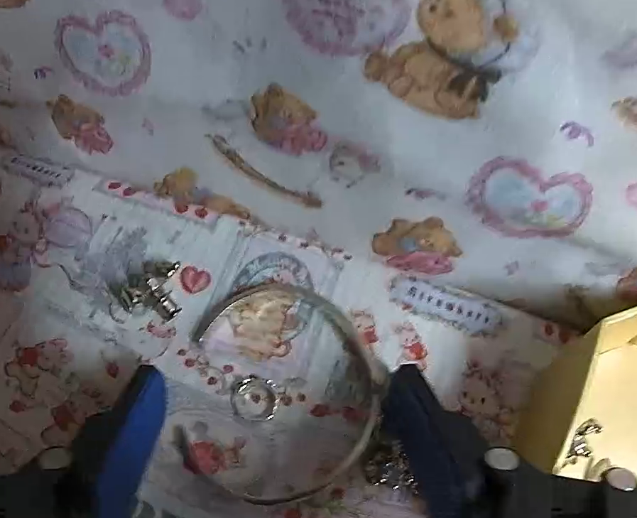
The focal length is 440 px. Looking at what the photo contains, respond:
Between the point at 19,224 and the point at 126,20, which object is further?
the point at 19,224

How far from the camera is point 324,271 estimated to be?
0.145m

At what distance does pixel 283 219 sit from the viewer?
0.481 feet

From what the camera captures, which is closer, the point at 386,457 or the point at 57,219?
the point at 386,457

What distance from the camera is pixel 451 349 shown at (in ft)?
0.444

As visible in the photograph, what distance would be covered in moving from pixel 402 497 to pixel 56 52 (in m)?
0.170

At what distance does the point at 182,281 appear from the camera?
137mm

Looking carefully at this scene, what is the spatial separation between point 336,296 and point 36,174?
0.131m

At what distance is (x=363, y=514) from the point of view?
105 mm

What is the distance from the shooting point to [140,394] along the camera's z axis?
9.2 cm

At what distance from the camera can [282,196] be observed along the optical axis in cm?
13.9

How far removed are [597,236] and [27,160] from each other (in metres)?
0.215

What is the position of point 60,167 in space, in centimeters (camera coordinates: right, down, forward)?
(-10.5, -3.8, 15.4)

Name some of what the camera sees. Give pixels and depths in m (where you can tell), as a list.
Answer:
- small clear ring [254,397]
- teddy-bear cloth [350,15]: 0.083 m
- thin silver bangle [350,342]

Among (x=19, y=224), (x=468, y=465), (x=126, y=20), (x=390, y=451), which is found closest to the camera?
(x=468, y=465)

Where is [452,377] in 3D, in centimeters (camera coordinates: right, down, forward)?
(4.3, 3.7, 13.1)

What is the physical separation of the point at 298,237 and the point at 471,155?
68mm

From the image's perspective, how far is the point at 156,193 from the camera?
6.04 inches
